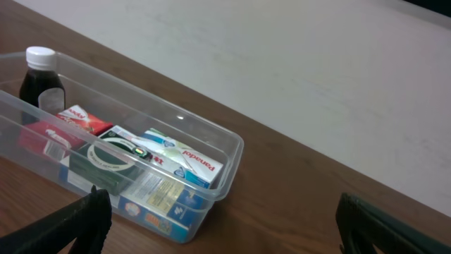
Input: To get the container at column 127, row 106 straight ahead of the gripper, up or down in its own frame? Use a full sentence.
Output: In the end effector's frame, the vertical direction toward the container at column 127, row 106 is down.
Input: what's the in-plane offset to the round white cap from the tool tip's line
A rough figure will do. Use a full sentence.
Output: The sideways and vertical offset from the gripper's axis to the round white cap is 0.23 m to the left and 0.03 m up.
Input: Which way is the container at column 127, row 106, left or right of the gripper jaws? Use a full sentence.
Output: In this image, the container sits on the gripper's left.
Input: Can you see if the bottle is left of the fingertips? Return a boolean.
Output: True
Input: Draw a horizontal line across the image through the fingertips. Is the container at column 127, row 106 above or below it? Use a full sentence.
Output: In the image, the container at column 127, row 106 is above the fingertips.
